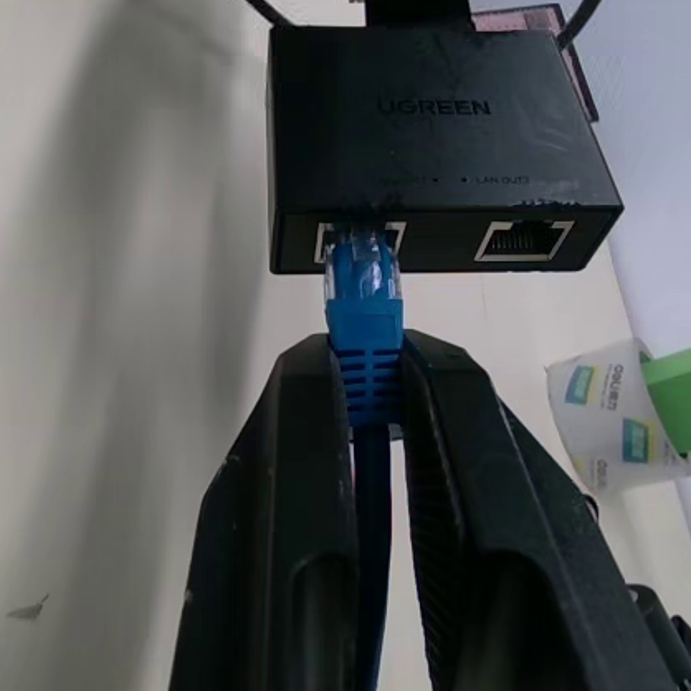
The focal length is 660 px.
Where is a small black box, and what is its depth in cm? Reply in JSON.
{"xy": [448, 138], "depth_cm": 11.9}
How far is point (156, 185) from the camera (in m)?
0.19
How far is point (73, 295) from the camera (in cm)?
15.0
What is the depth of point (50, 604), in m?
0.12
